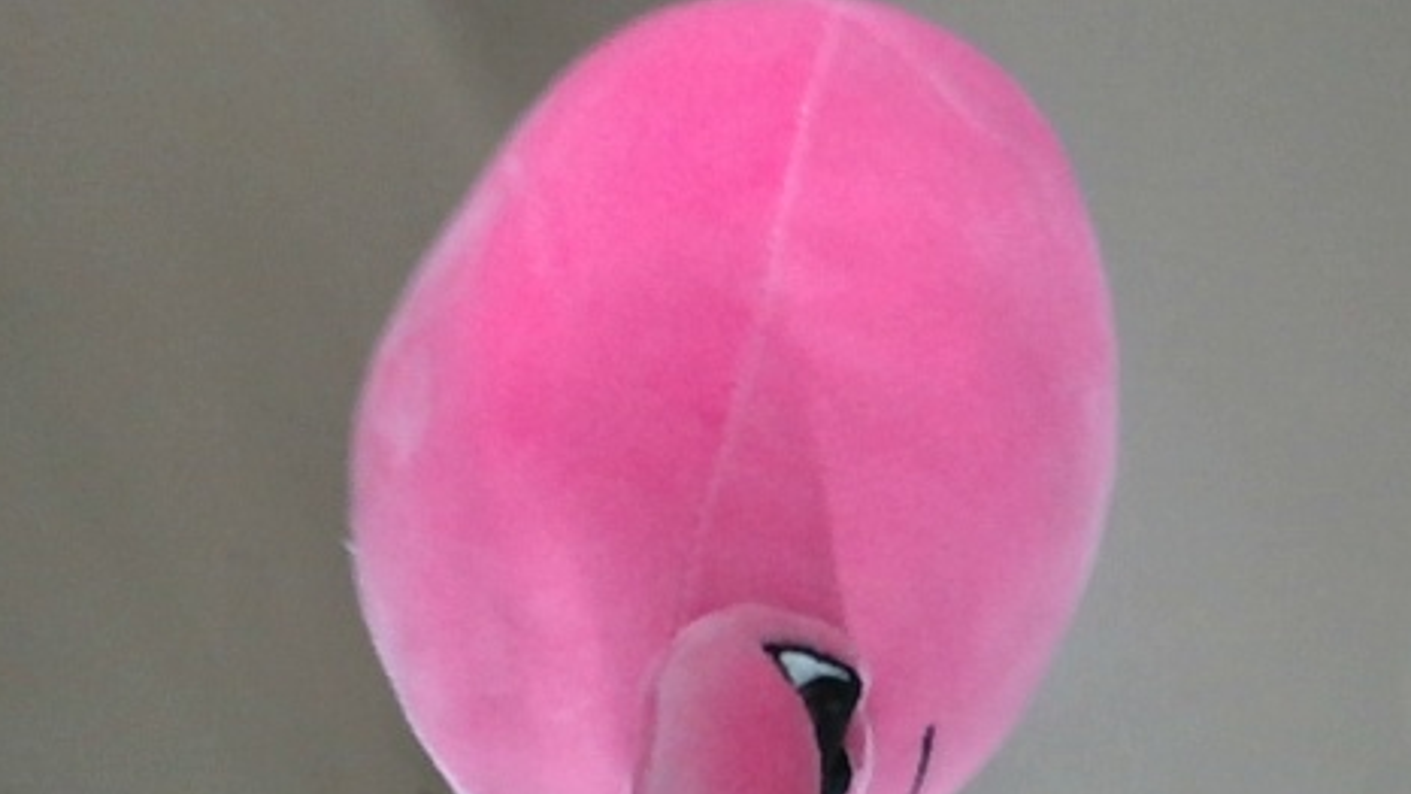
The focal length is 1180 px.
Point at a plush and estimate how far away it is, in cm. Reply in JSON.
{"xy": [737, 428], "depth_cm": 16.1}
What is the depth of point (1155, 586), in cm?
53.6
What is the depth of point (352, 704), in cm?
57.7
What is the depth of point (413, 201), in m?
0.44
